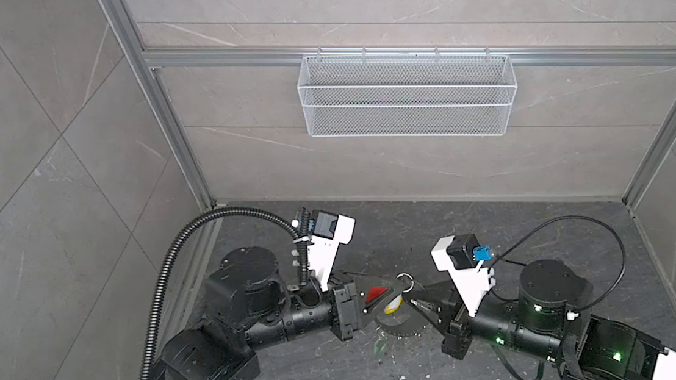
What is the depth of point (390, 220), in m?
1.19
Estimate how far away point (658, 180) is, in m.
1.17
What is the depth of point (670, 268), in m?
1.11
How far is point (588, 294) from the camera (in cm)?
43.3
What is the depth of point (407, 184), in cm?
122.5
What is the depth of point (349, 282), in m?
0.50
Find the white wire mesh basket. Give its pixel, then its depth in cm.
(434, 100), 90.0 cm
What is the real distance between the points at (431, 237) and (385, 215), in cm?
14.3
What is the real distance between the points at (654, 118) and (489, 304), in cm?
83.1
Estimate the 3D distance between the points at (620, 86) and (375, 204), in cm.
65.5
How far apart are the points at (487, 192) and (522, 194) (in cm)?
10.0
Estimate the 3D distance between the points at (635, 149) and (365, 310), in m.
0.94
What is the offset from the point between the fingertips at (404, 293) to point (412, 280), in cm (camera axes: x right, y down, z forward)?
1.1, -1.9, -2.2
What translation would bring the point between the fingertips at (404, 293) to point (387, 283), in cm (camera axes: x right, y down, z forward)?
-2.1, -1.7, -3.7
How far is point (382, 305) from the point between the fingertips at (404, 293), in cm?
4.8
